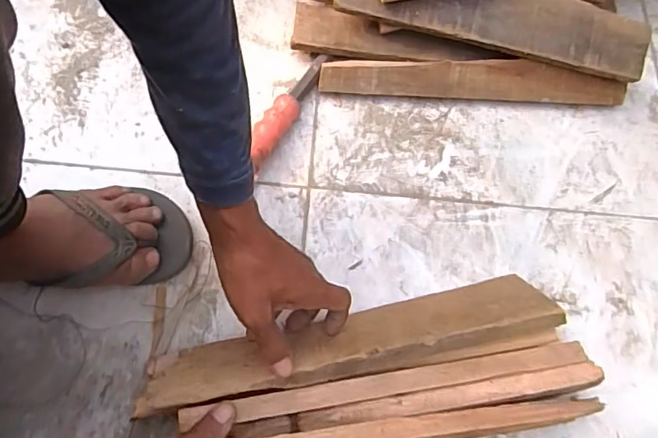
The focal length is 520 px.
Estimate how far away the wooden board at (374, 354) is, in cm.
45.7
